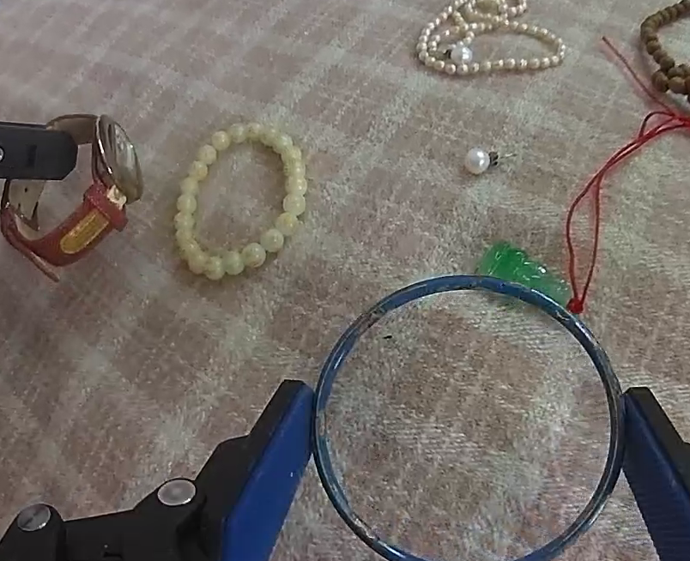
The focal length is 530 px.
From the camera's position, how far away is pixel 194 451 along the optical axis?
15.2 cm

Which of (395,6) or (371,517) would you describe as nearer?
(371,517)

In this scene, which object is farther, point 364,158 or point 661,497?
point 364,158

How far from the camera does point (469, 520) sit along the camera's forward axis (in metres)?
0.13

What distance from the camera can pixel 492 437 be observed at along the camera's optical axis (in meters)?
0.13

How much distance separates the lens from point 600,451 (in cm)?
12.5

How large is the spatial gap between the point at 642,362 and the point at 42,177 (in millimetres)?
212

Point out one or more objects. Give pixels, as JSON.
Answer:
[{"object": "pale bead bracelet", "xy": [242, 199]}, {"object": "thin blue bangle", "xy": [467, 431]}]

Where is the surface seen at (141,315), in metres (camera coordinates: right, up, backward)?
(-0.074, -0.013, -0.179)

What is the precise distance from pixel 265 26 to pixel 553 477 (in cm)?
23.0

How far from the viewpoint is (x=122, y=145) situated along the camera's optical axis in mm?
164

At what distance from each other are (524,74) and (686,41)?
8.5 centimetres

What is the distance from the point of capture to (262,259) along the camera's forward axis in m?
0.17

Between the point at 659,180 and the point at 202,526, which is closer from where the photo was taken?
the point at 202,526

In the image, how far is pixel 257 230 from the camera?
7.18 inches

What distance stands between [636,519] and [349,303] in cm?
10.4

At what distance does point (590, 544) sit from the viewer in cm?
11.5

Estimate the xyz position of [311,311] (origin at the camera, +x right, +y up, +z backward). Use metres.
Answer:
(-0.010, -0.010, -0.164)
